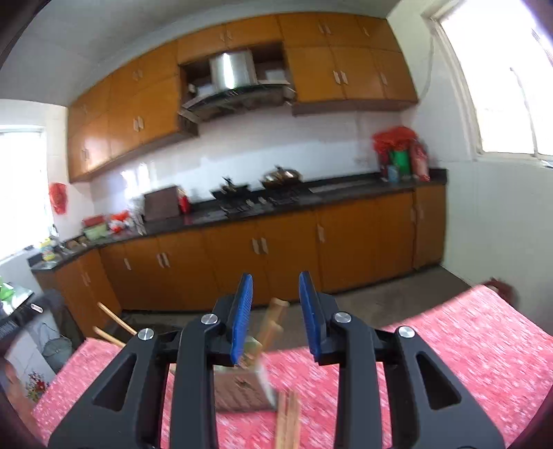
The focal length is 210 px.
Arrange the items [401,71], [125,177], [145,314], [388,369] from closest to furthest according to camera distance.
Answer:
1. [388,369]
2. [401,71]
3. [145,314]
4. [125,177]

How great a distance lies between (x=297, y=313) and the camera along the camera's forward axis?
1.456 metres

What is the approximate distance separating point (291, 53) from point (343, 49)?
45.3 cm

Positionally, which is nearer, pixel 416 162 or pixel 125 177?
pixel 416 162

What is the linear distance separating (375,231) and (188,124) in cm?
172.5

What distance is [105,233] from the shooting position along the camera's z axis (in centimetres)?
179.6

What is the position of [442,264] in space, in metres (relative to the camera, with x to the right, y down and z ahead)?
(1.538, 0.369, 1.508)

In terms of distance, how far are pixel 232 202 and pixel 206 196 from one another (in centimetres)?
45.3

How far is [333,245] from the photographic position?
1.437m

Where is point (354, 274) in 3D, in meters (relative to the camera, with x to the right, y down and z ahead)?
(0.586, 0.372, 1.499)

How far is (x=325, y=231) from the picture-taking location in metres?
1.412

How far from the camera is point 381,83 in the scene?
1.340m

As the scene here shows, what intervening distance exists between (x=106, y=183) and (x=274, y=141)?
202.5cm

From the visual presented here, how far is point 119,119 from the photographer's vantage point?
4.552 feet

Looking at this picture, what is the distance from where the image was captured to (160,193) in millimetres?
1871

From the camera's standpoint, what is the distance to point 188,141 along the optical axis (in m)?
1.821

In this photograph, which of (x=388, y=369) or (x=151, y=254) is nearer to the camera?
(x=388, y=369)

